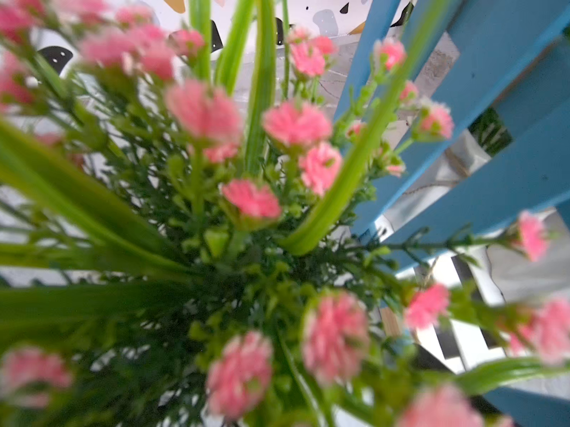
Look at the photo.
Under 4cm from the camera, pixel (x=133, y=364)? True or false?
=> false
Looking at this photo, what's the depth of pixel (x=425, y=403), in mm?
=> roughly 42mm
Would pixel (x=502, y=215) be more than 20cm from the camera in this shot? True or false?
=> false
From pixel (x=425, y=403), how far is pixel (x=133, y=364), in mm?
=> roughly 73mm
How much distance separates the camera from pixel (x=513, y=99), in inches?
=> roughly 3.0in
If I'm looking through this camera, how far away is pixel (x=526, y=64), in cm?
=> roughly 7.0cm
